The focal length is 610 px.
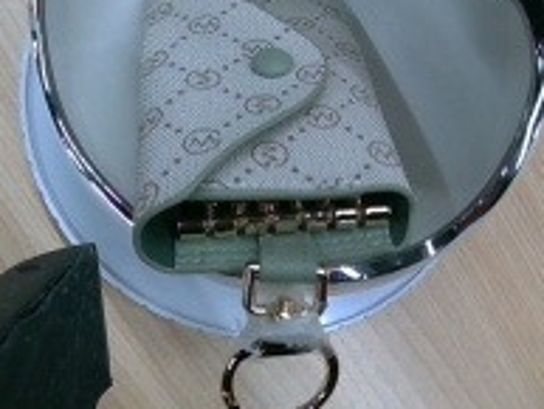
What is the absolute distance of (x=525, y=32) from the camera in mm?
137

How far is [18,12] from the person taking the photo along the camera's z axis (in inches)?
8.86

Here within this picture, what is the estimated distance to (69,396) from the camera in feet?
0.270

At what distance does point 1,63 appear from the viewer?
0.222m

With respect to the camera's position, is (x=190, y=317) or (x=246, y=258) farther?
(x=190, y=317)

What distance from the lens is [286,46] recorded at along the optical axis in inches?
6.21

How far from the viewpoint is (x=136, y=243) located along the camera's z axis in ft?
0.434

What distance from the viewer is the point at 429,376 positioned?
9.23 inches

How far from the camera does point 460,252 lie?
244 millimetres

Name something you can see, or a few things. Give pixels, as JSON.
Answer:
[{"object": "white tray", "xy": [77, 232]}]

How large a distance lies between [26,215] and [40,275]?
0.144 metres

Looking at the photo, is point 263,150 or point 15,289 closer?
point 15,289

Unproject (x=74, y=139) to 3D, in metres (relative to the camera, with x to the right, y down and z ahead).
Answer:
(-0.048, -0.016, 0.155)

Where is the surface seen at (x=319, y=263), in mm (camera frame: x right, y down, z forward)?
(11, 13, 137)

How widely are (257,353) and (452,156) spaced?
0.235 ft

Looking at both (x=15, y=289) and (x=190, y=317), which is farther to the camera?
(x=190, y=317)

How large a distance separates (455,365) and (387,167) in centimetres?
13.1
